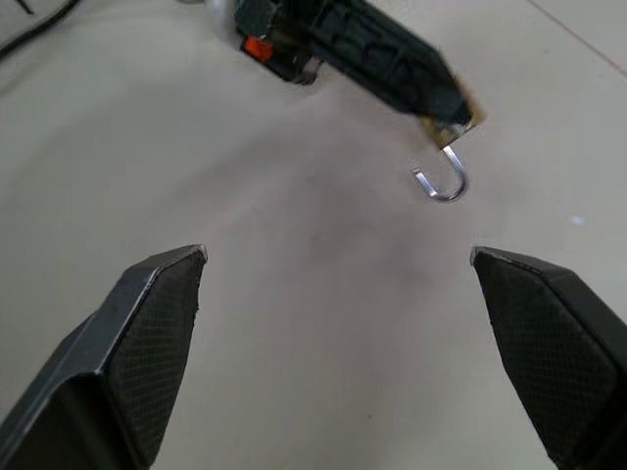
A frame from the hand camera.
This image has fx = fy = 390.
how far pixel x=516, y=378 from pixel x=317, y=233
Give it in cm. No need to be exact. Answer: 13
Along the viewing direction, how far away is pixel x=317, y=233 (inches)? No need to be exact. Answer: 8
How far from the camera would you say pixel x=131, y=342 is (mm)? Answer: 62
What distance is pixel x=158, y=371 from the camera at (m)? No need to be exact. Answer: 0.07
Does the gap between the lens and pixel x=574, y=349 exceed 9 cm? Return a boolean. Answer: false
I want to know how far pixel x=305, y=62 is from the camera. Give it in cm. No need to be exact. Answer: 17
